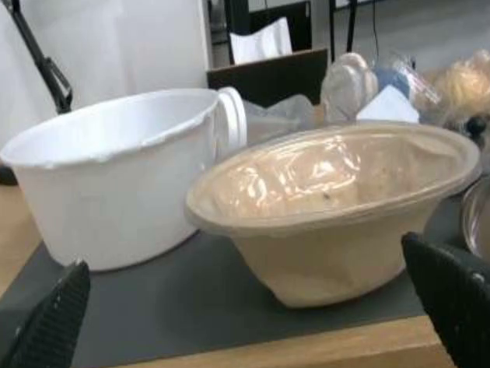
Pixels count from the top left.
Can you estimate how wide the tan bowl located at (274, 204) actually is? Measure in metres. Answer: Approx. 0.157 m.
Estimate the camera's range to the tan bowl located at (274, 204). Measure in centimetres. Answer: Approx. 30.7 cm.
